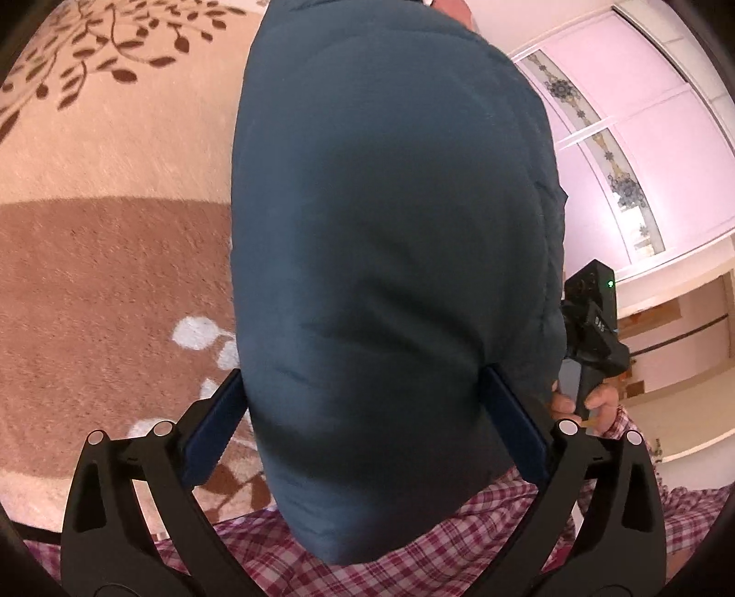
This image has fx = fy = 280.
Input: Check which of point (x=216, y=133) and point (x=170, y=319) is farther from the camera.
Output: point (x=216, y=133)
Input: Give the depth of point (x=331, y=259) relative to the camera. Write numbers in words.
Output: three inches
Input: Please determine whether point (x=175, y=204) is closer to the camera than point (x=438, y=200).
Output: no
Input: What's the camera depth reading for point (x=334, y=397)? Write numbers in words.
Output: three inches
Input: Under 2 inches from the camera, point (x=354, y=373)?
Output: no
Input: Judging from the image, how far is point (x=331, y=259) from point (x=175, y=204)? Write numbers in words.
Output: four inches
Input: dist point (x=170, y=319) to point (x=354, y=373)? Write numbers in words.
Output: four inches
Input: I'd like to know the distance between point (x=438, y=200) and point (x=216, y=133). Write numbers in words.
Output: six inches
